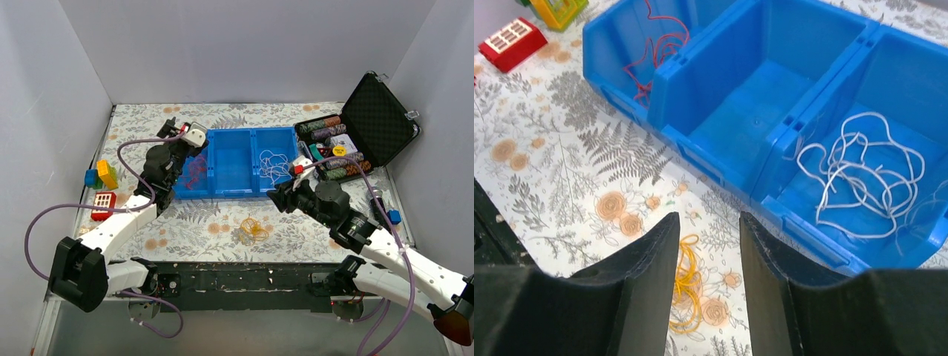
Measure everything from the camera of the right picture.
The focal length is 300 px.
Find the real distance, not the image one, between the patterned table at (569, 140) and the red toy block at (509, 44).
24.4 cm
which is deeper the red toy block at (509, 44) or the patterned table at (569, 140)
the red toy block
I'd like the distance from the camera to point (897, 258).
25.1 cm
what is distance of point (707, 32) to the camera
35.1 cm
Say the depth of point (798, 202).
35.7 cm
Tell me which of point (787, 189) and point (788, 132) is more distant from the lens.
point (787, 189)
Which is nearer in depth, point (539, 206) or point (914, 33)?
point (539, 206)
